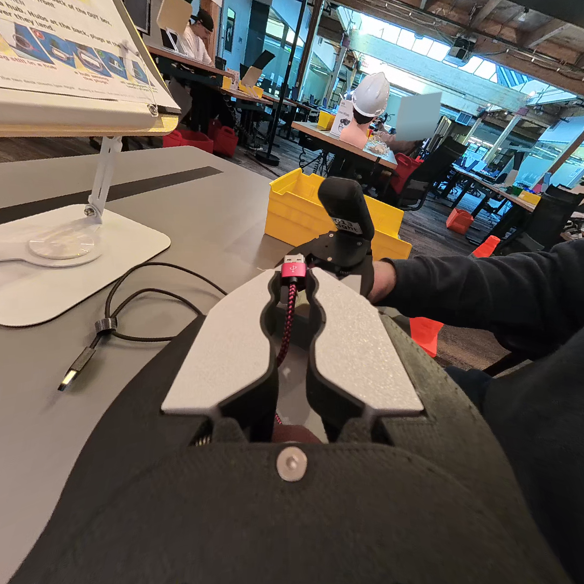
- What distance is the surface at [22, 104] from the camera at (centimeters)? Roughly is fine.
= 19
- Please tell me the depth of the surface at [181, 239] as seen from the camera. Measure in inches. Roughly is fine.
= 17
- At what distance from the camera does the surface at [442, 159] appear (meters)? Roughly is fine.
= 2.15
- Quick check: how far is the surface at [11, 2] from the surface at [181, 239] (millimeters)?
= 265
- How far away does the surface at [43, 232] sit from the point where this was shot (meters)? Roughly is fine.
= 0.32
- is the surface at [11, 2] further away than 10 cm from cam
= yes
